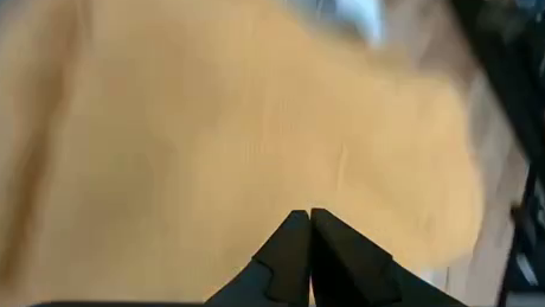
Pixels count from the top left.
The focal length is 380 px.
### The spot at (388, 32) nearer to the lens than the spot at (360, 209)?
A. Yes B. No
B. No

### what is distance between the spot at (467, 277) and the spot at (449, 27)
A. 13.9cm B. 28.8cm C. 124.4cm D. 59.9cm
B. 28.8cm

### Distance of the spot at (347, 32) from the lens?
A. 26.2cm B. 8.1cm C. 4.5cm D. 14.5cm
A. 26.2cm

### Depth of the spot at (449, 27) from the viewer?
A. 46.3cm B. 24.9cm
A. 46.3cm

